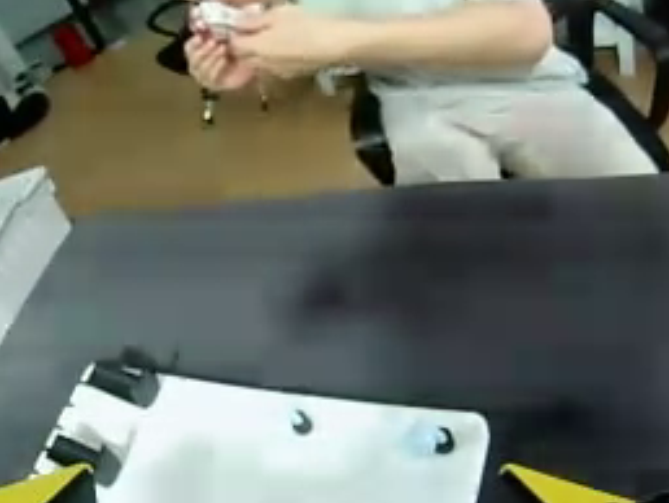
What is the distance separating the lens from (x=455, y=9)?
55.7cm

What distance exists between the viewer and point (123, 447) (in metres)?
0.325

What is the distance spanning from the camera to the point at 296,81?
7.853 feet

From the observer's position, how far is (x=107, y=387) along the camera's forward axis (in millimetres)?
347

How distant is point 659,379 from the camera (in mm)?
242

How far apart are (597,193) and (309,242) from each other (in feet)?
0.700

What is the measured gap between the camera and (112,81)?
3537 millimetres

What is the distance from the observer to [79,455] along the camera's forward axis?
30.6cm

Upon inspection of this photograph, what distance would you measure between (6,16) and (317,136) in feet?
12.397

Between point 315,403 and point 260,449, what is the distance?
41 millimetres

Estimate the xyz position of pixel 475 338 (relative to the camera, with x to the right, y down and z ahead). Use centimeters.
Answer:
(8.1, 4.9, 30.3)

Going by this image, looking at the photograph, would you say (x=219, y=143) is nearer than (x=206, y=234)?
No

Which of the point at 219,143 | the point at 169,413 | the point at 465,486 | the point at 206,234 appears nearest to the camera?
the point at 465,486

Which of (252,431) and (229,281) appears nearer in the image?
(252,431)

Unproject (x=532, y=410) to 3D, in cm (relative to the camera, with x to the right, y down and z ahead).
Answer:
(10.2, 8.0, 25.9)

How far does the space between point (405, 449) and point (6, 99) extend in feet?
15.982

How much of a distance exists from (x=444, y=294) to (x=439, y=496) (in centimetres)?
13.1

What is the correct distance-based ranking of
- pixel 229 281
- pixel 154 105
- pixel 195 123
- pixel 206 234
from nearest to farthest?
pixel 229 281, pixel 206 234, pixel 195 123, pixel 154 105

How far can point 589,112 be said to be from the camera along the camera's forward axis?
693 mm

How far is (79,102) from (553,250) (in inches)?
154.07

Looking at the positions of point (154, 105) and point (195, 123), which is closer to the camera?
point (195, 123)

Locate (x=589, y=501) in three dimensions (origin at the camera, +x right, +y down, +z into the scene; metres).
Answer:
(0.047, 0.045, 0.086)

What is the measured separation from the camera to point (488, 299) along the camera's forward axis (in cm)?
32.0
